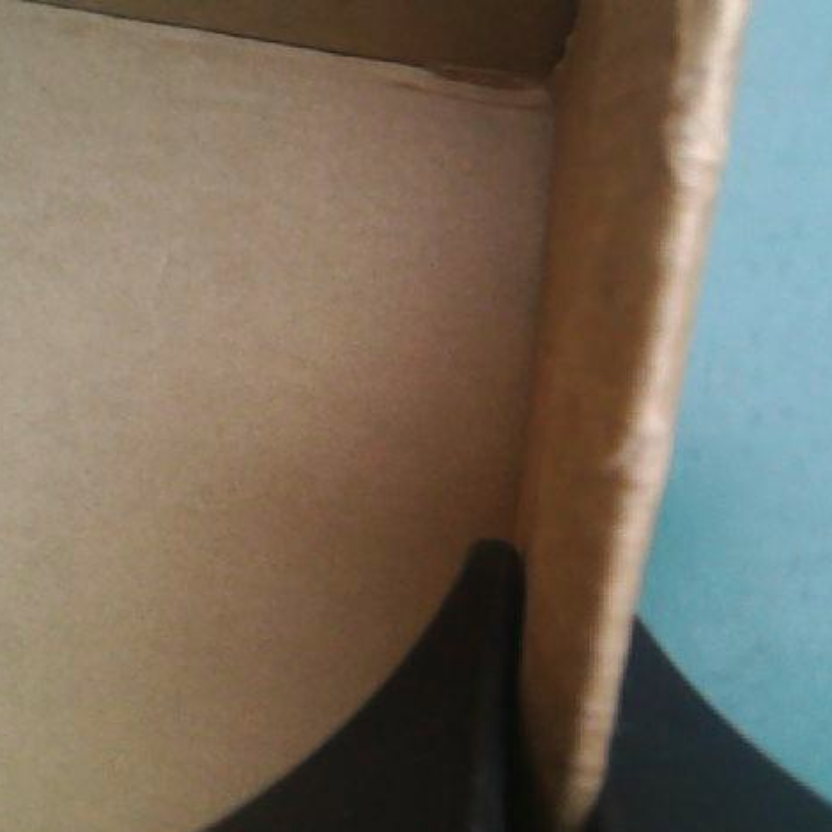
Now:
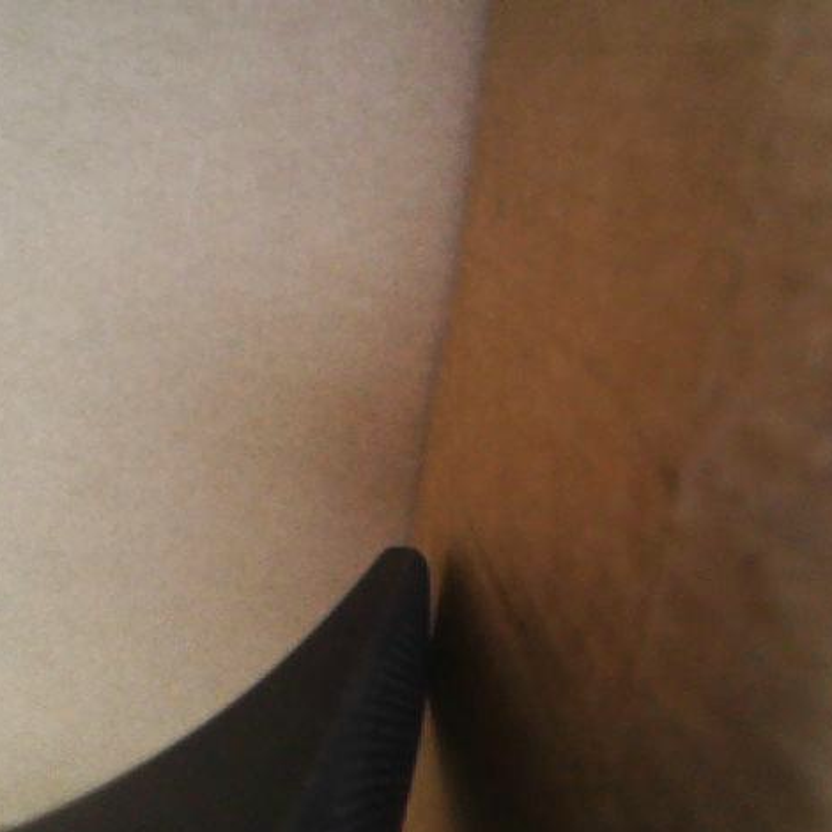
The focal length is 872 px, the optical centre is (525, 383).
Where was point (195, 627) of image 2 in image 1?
out of view
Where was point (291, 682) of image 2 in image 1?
on the gripper
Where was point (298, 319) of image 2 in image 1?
[186, 594]
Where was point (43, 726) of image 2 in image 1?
out of view
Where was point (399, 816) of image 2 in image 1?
on the gripper
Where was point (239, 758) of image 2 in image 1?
on the gripper
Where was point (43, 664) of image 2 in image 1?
out of view
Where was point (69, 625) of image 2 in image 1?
out of view
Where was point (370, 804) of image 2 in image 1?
on the gripper
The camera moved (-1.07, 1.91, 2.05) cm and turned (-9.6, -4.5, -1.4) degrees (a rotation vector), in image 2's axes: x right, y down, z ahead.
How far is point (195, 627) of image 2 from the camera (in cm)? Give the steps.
In image 1: out of view, so can't triangulate
Depth ≈ 15.4 cm
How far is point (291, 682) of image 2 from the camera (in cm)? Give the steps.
In image 1: it moves with the camera, so can't triangulate
Depth ≈ 8.4 cm
